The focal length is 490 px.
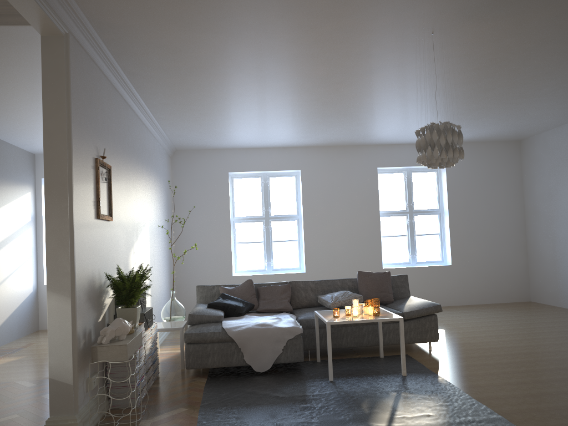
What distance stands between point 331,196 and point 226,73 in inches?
160

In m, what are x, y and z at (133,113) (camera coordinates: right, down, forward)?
(-1.61, -1.15, 5.25)

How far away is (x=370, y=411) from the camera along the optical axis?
3408 millimetres

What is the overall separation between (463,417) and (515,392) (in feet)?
2.43

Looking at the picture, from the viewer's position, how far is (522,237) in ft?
27.9

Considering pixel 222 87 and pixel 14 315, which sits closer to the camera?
pixel 222 87

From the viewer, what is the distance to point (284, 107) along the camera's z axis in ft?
19.0

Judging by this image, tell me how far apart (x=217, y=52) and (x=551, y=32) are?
2.70 meters

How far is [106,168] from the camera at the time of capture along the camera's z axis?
4.00 m

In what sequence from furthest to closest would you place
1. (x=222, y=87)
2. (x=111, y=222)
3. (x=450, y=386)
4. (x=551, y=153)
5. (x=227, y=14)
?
1. (x=551, y=153)
2. (x=222, y=87)
3. (x=111, y=222)
4. (x=450, y=386)
5. (x=227, y=14)

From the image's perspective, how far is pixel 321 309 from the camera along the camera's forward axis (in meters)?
5.54

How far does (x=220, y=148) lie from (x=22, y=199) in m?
3.08

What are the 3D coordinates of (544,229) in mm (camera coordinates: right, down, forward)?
(4244, 140, 8015)

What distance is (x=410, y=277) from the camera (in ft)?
27.3

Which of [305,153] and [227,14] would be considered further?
[305,153]

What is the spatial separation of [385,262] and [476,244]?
159 centimetres

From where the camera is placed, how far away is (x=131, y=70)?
4.37 meters

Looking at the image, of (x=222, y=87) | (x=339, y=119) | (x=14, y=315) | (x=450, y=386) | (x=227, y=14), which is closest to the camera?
(x=227, y=14)

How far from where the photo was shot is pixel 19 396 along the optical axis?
4.15 meters

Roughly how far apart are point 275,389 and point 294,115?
347 cm

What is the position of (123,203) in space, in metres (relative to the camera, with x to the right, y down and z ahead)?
(-1.51, -0.16, 4.63)

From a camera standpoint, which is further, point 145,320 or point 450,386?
point 145,320

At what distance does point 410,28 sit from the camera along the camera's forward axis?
3.74m
